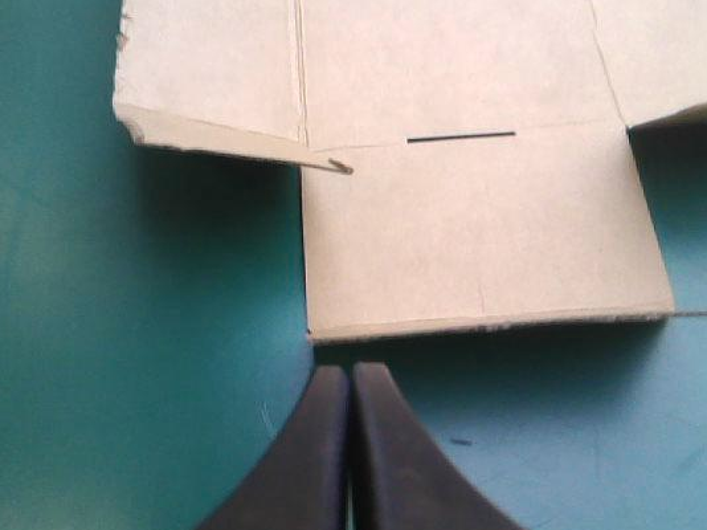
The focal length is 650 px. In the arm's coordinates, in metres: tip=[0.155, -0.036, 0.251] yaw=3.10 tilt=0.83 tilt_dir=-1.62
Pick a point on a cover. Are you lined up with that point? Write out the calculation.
Cover: pixel (482, 235)
Going straight down, the gripper lands at: (348, 505)
Offset right in the picture ~ 0.074 m
Offset up in the picture ~ 0.128 m
Picture right, in the arm's axes = (cos(yaw), sin(yaw)) = (cos(3.10), sin(3.10)) = (-0.999, 0.042)
Picture up, in the arm's axes = (-sin(yaw), cos(yaw)) = (-0.042, -0.999)
Move = offset right * picture right + offset up * picture up = 0.074 * (-0.999, 0.042) + 0.128 * (-0.042, -0.999) = (-0.079, -0.125) m
Goal = tip + move = (0.155, -0.036) + (-0.079, -0.125) = (0.076, -0.161) m
Distance to move = sqrt((-0.079)**2 + (-0.125)**2) = 0.148 m
Lined up (within 0.02 m)? 0.148 >= 0.02, so no
